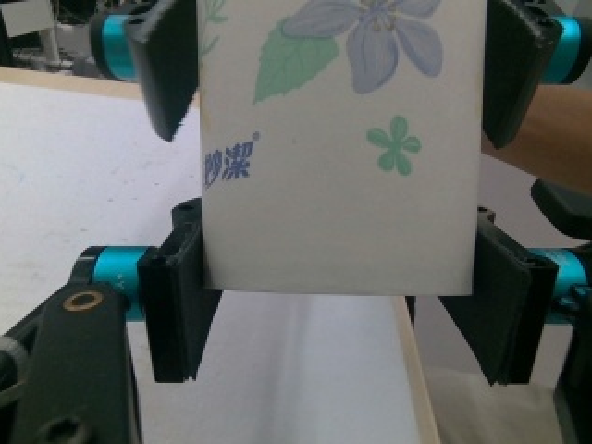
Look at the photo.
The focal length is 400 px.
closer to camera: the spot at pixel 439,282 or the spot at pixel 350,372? spot at pixel 439,282
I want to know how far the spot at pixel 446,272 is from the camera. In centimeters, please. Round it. 8
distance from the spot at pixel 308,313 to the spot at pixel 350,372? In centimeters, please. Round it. 5
